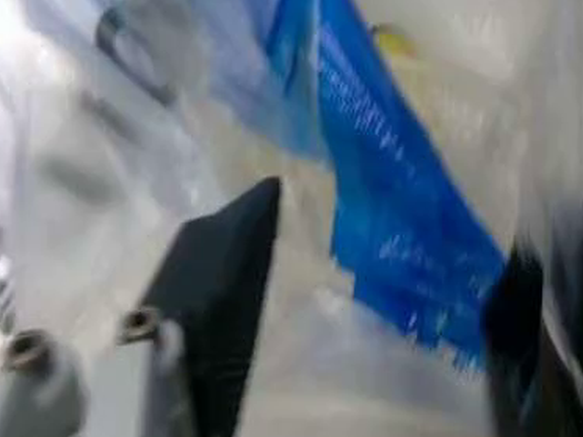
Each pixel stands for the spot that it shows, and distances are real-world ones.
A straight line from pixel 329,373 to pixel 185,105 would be 10 cm long.
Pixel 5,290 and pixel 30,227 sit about 2 cm from each other.
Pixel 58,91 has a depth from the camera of 20 cm.
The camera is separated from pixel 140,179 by 20 cm.
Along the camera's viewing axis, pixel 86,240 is 20 cm out.
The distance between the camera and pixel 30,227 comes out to 20 cm.
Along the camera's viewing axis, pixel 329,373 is 22 cm out.
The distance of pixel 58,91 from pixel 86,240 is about 4 cm.
